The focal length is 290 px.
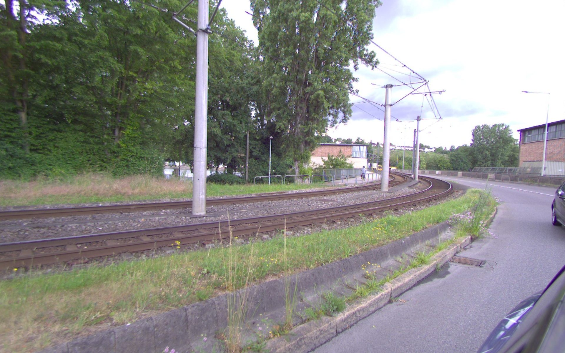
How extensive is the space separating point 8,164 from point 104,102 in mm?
5119

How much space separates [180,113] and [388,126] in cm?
1255

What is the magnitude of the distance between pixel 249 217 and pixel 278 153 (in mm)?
20627

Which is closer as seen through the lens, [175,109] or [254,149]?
[175,109]

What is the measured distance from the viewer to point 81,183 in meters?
11.8

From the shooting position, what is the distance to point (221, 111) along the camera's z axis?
23.2 meters

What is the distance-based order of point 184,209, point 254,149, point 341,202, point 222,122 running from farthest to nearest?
point 254,149 → point 222,122 → point 341,202 → point 184,209

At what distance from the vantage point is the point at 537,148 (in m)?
48.6

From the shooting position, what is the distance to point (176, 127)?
2005 centimetres

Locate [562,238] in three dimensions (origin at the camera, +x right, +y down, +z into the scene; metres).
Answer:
(6.91, 1.53, 7.11)

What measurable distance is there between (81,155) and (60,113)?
7.07ft

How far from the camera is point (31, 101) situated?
1336 centimetres

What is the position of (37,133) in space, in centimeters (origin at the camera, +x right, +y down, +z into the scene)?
(-1115, -177, 1349)

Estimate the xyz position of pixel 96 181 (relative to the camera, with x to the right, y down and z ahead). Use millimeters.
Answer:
(-8664, 368, 13871)

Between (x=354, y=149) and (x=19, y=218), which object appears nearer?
(x=19, y=218)

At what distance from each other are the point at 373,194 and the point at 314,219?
9137 millimetres

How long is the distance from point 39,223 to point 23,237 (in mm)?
854

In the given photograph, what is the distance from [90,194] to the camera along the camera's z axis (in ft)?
37.6

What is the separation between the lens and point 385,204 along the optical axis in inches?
514

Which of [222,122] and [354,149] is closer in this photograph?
[222,122]

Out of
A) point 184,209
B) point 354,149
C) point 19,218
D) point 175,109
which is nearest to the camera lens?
point 19,218

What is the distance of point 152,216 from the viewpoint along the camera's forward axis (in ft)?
26.2

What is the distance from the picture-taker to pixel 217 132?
884 inches
